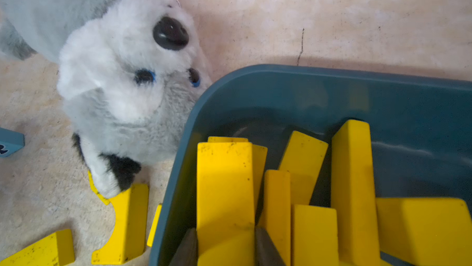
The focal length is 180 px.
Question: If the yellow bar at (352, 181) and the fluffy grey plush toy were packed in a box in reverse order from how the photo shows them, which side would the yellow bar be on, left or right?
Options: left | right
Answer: left

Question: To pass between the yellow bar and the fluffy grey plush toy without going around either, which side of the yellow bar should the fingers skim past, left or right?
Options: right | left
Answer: left

